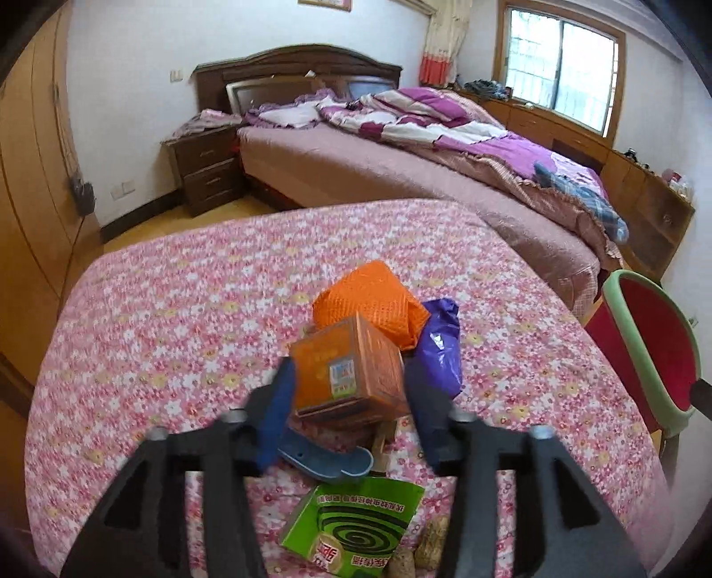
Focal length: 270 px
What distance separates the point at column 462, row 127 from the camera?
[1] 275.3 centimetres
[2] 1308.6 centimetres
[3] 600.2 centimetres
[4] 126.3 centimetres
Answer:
[4] 126.3 centimetres
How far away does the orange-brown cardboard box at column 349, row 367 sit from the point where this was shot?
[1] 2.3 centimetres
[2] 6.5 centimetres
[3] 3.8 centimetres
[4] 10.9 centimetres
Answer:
[4] 10.9 centimetres
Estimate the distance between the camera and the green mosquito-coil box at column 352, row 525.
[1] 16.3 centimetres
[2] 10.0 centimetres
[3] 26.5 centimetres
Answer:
[2] 10.0 centimetres
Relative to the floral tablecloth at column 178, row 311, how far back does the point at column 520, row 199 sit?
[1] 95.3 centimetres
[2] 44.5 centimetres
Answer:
[2] 44.5 centimetres
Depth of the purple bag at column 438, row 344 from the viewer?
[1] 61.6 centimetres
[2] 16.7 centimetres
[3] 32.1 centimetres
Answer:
[2] 16.7 centimetres
